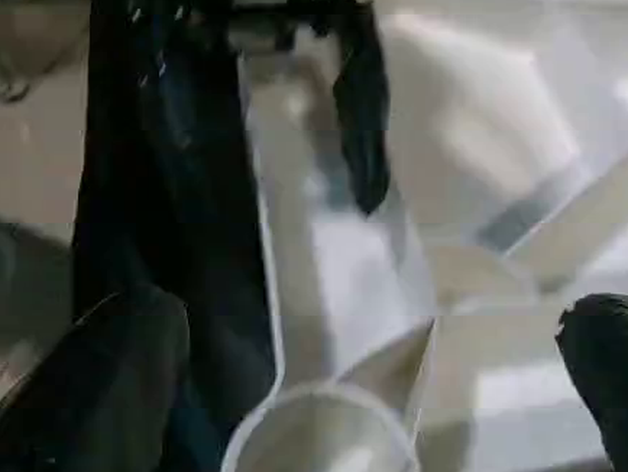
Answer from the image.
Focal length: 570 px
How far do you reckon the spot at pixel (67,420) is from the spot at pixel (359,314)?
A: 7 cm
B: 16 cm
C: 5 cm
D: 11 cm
B

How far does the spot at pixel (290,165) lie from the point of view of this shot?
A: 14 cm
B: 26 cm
B

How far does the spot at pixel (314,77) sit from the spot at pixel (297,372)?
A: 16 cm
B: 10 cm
A

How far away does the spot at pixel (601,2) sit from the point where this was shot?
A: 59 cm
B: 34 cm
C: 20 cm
B

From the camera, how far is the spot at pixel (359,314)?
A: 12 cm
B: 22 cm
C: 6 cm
B

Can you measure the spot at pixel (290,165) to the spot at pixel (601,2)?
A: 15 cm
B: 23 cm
B

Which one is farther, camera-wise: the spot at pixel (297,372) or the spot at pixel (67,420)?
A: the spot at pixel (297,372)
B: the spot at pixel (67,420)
A

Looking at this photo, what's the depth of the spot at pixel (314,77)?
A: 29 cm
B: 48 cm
A

